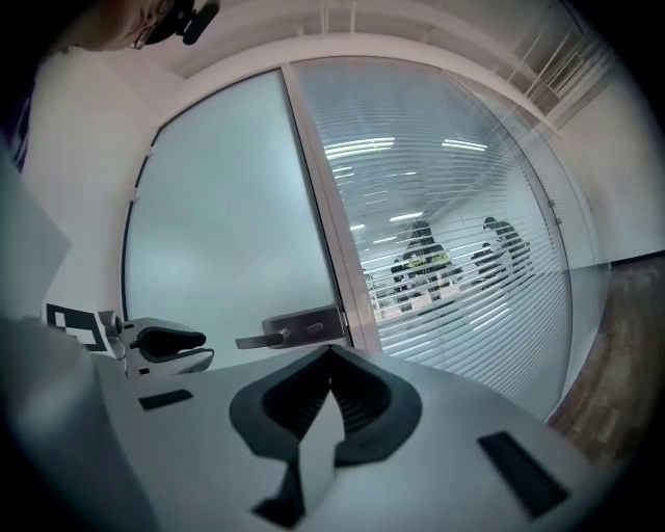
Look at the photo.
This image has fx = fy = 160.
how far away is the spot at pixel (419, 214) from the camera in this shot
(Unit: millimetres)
Roughly 331 millimetres.

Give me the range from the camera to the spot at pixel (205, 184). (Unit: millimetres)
Roughly 361 millimetres.

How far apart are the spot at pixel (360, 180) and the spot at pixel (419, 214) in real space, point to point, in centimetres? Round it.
Roughly 16 centimetres.

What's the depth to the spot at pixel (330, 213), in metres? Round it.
Roughly 0.32 metres.

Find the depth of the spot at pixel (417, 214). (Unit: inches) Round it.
Roughly 13 inches.

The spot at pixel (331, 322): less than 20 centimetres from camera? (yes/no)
No.

